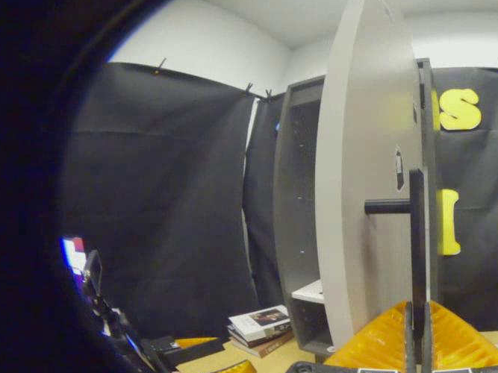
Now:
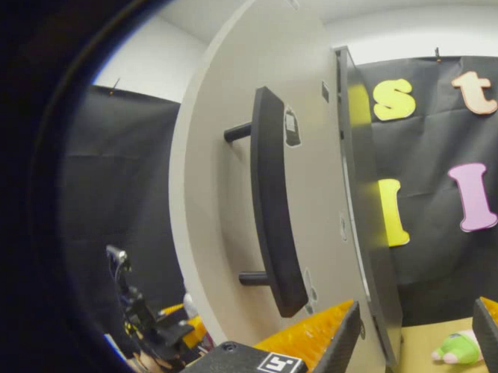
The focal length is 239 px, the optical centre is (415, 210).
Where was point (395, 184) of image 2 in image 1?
[454, 195]
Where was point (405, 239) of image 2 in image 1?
[456, 250]
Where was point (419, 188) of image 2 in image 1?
[476, 202]
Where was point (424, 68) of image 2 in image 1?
[491, 79]
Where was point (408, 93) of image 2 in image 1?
[475, 104]
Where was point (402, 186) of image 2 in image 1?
[460, 198]
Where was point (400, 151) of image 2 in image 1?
[462, 163]
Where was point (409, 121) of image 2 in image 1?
[473, 133]
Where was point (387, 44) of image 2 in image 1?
[455, 50]
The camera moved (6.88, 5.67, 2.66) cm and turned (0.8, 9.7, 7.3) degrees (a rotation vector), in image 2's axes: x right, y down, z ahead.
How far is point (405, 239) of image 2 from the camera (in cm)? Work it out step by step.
Match in image 1: (456, 250)
Lens distortion: too large to triangulate
Estimated depth ≈ 97.7 cm
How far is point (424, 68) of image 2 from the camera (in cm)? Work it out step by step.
Match in image 1: (491, 79)
Lens distortion: too large to triangulate
Estimated depth ≈ 101.8 cm
